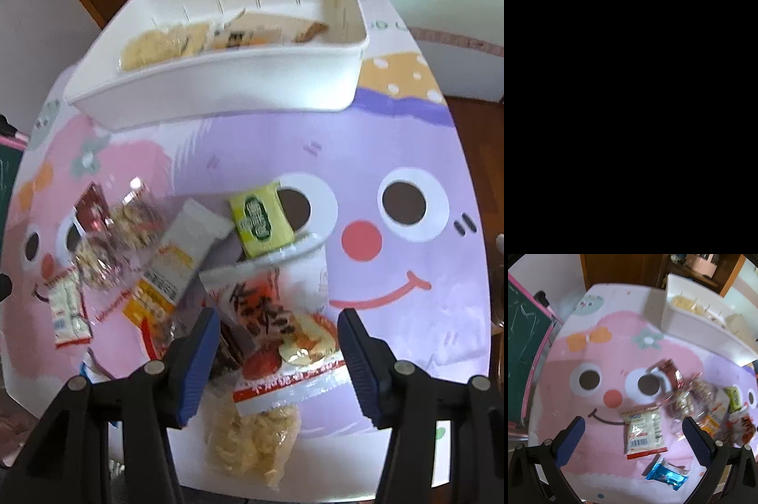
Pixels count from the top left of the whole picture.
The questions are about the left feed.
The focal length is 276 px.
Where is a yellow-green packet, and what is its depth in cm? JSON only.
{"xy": [260, 220], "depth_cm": 21.1}
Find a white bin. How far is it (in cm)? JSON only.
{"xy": [231, 63], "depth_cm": 18.1}
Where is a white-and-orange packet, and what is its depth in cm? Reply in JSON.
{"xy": [183, 257], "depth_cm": 21.0}
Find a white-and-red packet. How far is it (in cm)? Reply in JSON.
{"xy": [277, 329], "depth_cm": 15.1}
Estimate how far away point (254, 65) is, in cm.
18.3
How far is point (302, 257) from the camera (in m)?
0.20
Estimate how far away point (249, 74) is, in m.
0.19
